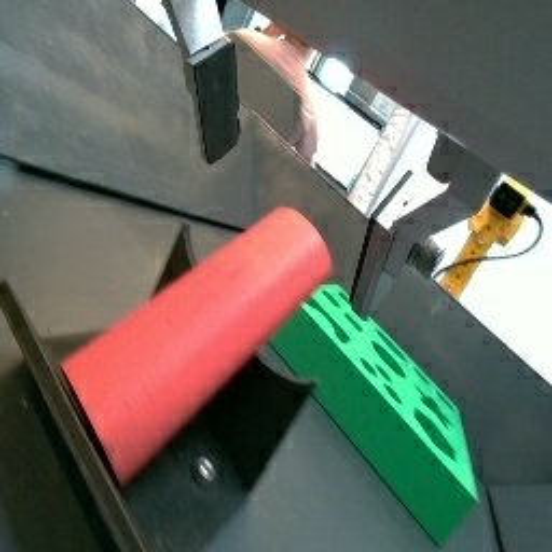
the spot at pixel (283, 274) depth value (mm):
198
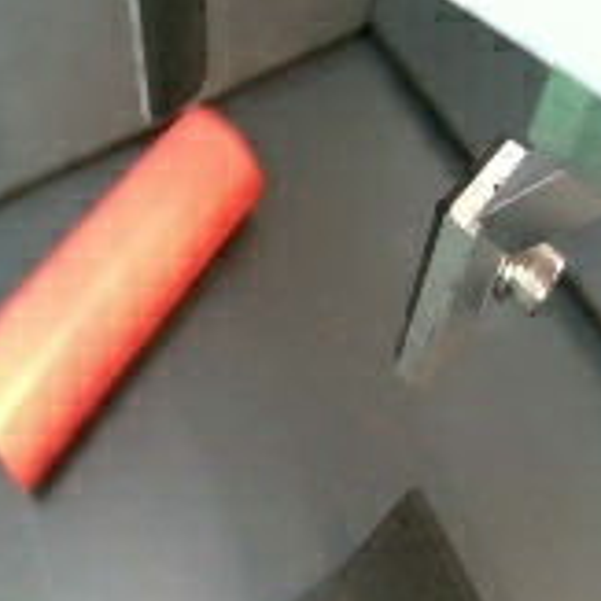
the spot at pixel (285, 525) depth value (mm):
230
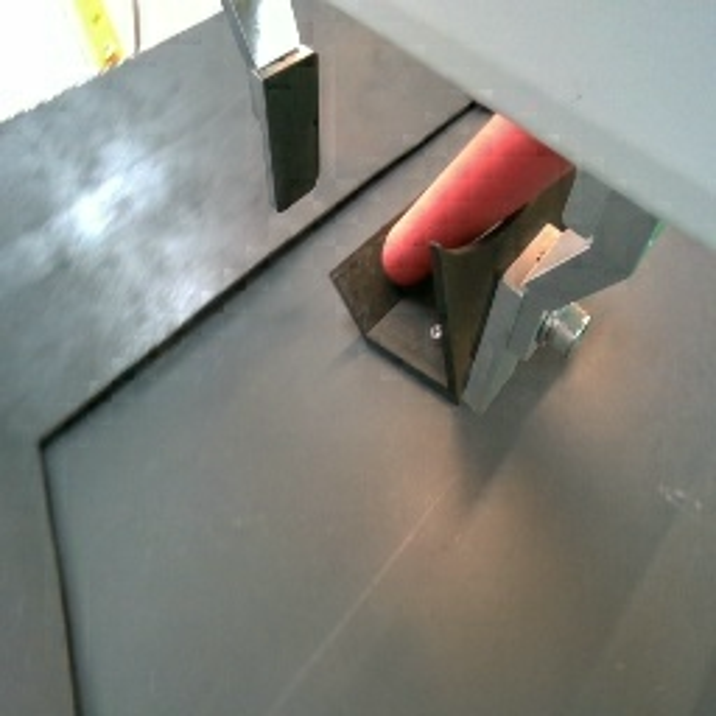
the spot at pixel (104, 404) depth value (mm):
345
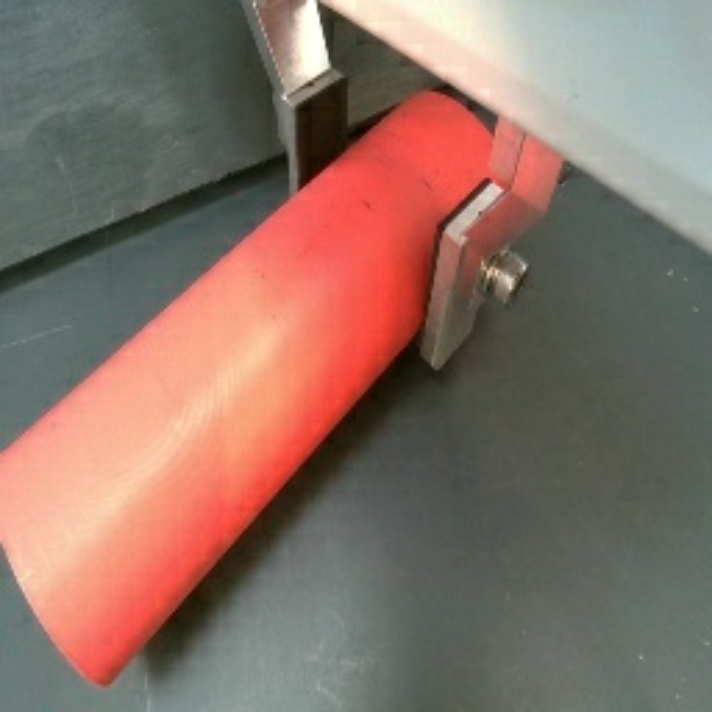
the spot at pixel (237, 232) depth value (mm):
187
